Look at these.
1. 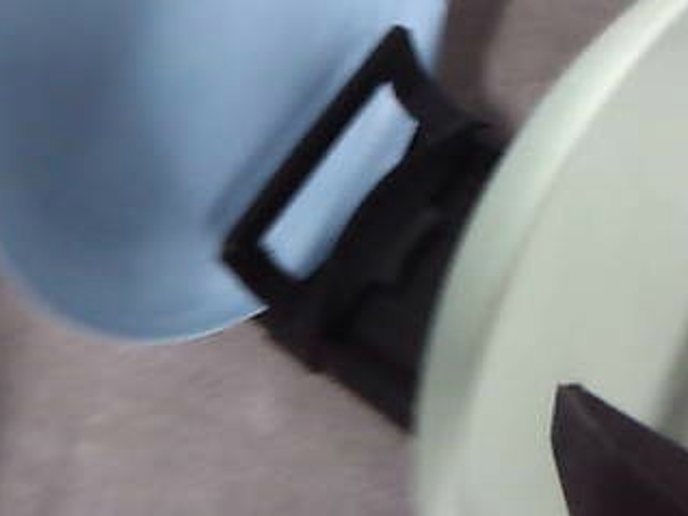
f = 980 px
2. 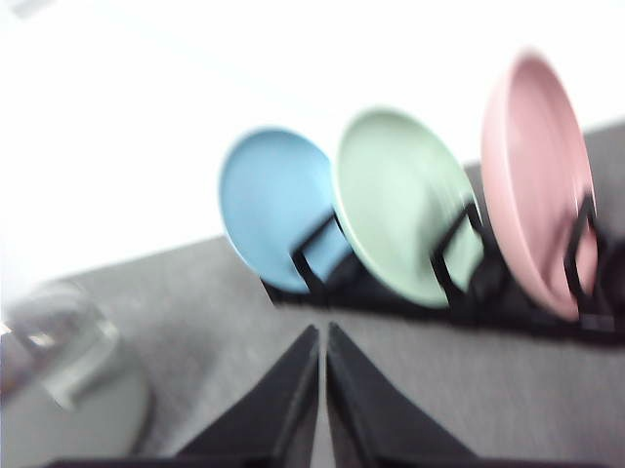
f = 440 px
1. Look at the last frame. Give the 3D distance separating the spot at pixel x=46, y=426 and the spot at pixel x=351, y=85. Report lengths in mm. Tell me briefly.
Roughly 585 millimetres.
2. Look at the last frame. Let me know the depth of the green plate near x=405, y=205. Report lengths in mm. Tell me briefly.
454 millimetres or so.
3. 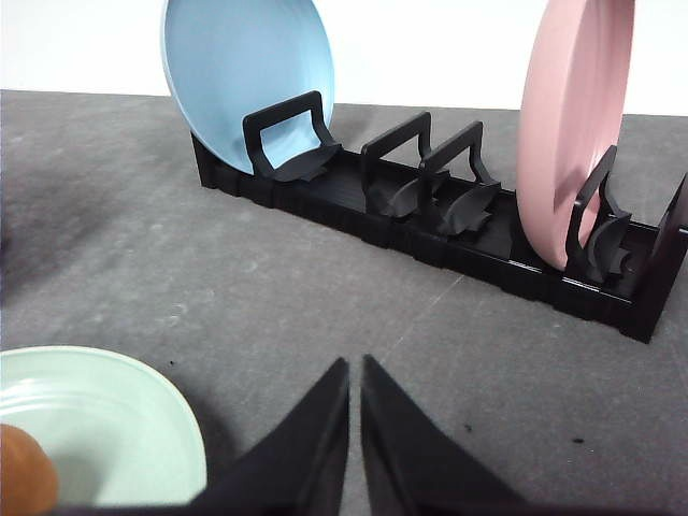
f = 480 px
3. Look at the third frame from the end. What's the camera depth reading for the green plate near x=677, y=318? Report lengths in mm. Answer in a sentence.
The camera is 291 millimetres from the green plate near x=677, y=318.
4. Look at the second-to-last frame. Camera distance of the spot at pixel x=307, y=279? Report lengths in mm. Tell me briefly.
Estimated at 505 millimetres.
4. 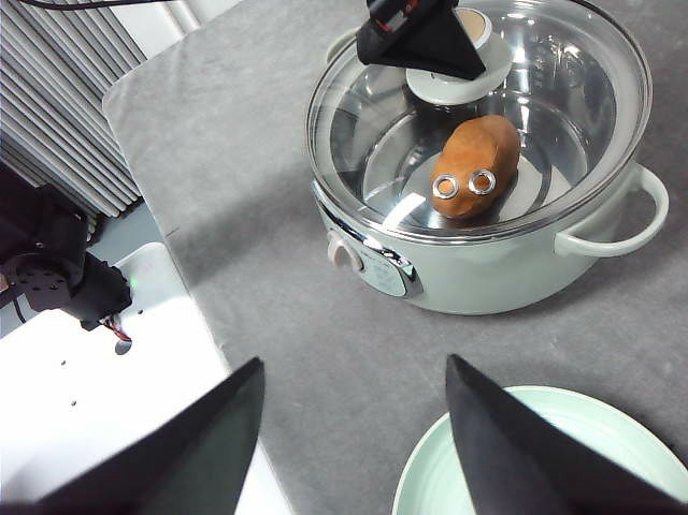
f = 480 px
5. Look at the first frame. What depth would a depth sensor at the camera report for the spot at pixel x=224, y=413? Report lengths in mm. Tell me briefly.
About 385 millimetres.
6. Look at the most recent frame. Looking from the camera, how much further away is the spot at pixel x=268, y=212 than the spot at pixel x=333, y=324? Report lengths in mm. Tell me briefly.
Approximately 83 millimetres.
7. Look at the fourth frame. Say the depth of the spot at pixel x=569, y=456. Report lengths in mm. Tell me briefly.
Depth: 79 millimetres.
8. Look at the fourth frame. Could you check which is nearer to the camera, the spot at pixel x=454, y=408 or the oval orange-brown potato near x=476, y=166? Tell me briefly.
the spot at pixel x=454, y=408
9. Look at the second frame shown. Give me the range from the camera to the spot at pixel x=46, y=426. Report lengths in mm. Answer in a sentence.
It's roughly 331 millimetres from the lens.
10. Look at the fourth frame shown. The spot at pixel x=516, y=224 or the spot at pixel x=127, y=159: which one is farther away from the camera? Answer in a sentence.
The spot at pixel x=127, y=159 is more distant.
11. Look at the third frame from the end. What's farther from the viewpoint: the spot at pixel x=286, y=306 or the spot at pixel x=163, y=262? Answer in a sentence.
I think the spot at pixel x=163, y=262.
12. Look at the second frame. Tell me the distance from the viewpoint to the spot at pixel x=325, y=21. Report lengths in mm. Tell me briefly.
662 millimetres or so.
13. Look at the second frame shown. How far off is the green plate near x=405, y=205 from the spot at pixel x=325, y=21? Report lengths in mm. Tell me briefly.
Around 363 millimetres, point to point.
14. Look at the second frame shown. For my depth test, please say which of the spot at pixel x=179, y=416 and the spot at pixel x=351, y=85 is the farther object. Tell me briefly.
The spot at pixel x=351, y=85, by depth.
